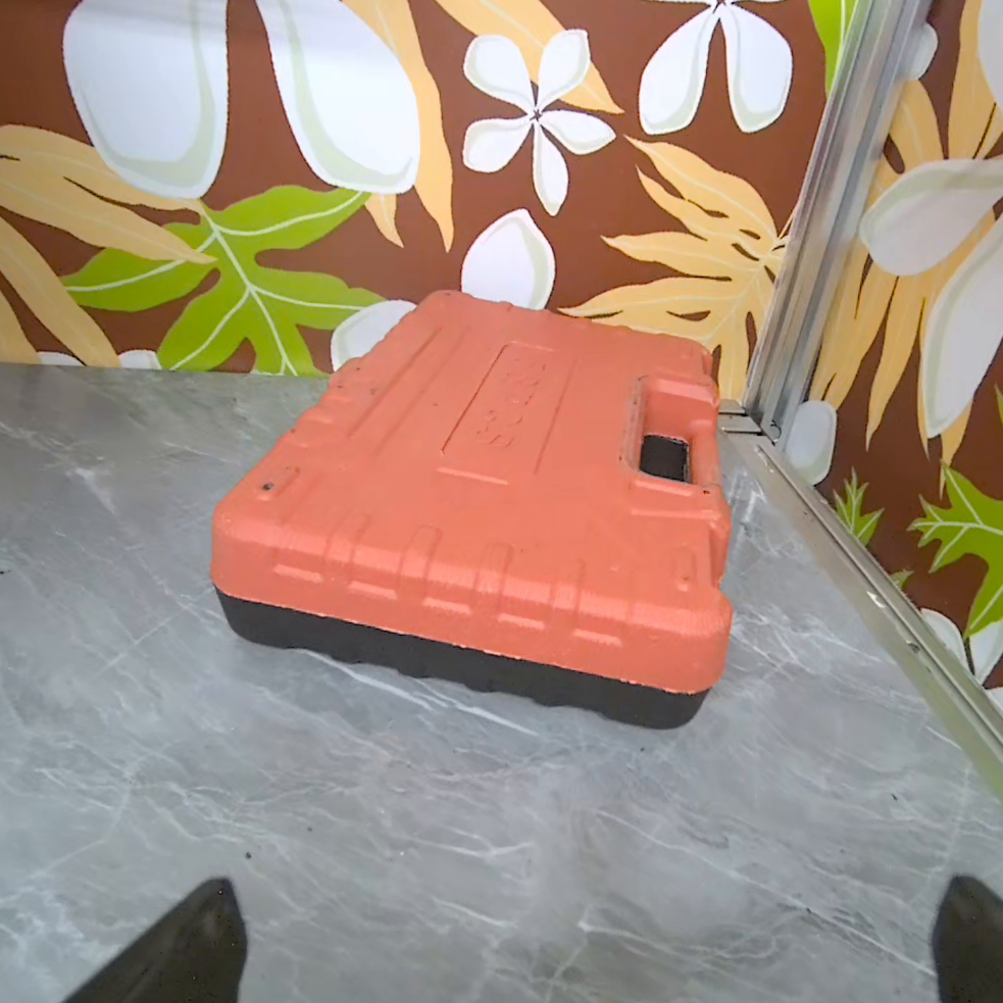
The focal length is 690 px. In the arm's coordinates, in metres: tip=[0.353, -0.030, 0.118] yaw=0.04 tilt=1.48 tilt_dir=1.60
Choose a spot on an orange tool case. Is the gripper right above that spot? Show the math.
Orange tool case: pixel (485, 519)
Spot straight below the gripper: below the image
Error right in the image ~ -0.031 m
Error up in the image ~ 0.166 m
Image right, in the arm's axes = (cos(yaw), sin(yaw)) = (cos(0.04), sin(0.04)) = (0.999, 0.040)
Image up, in the arm's axes = (-sin(yaw), cos(yaw)) = (-0.040, 0.999)
Move = error right * image right + error up * image up = -0.031 * (0.999, 0.040) + 0.166 * (-0.040, 0.999) = (-0.038, 0.165) m
New position = tip + move = (0.353, -0.030) + (-0.038, 0.165) = (0.315, 0.135) m
Length of the move = sqrt((-0.038)**2 + 0.165**2) = 0.169 m
Lined up (within 0.02 m)? 0.169 >= 0.02, so no
